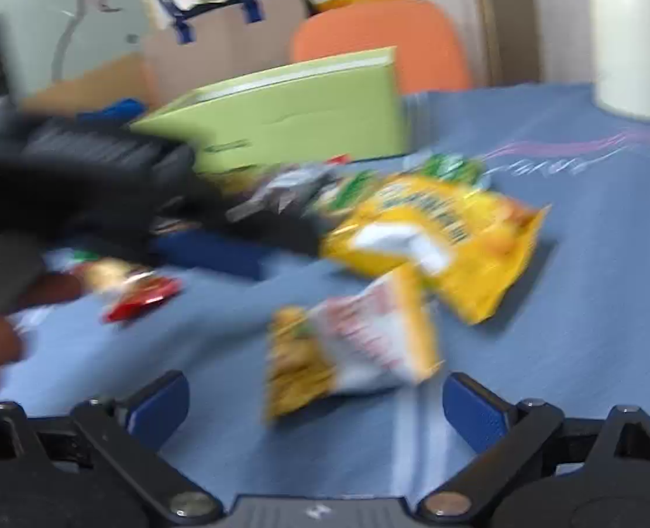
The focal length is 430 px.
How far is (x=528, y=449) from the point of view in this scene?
7.0 centimetres

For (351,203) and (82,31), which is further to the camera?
(82,31)

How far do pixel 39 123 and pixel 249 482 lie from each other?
0.15 meters

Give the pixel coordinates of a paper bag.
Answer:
[221, 35]

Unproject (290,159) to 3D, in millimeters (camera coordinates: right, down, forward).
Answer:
(-35, -106, 435)

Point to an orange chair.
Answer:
[384,40]

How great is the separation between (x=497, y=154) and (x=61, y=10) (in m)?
1.59

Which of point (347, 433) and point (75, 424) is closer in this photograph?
point (75, 424)

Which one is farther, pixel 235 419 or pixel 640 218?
pixel 640 218

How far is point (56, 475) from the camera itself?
53 millimetres

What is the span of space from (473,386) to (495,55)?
123.6 cm

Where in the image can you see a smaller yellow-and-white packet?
[349,350]

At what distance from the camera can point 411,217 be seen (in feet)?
0.78

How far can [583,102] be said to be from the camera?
0.46m

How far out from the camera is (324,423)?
0.593 ft

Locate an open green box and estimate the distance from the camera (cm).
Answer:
(302, 116), 40.5 cm

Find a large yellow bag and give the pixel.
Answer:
[449,239]

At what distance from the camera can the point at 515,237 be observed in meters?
0.22

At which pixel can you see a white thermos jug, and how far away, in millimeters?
[642, 17], 326 millimeters

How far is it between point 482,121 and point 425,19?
0.48 meters

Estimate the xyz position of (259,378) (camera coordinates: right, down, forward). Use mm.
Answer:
(-33, 57, 211)

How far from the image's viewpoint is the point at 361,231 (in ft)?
0.81

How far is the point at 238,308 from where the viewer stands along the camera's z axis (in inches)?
10.33
